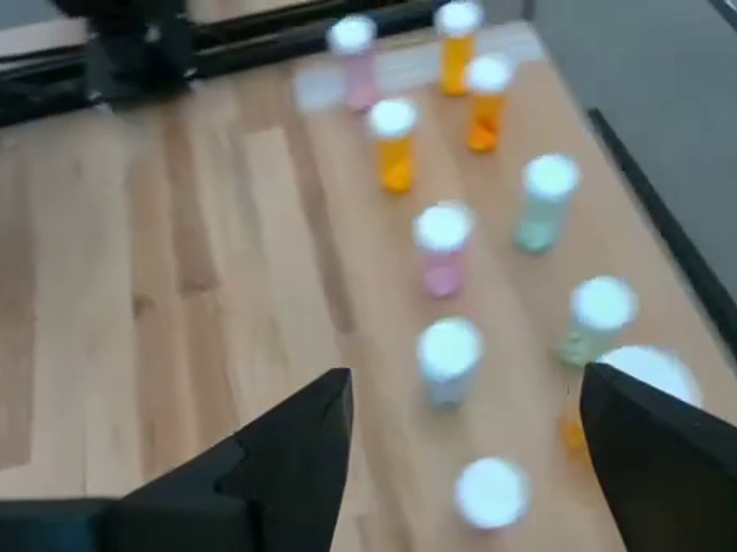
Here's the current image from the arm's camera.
1. Towing the white cap located at (494, 493) and the orange bottle located at (489, 76) away from the lens together, is the orange bottle located at (489, 76) the trailing one?
no
2. To get the white cap located at (494, 493) sharp after focusing on the orange bottle located at (489, 76), would the focus have to move closer in?
yes
3. Reading the photo row by row from the bottom, which of the white cap located at (494, 493) or the orange bottle located at (489, 76) would you reach first?
the white cap
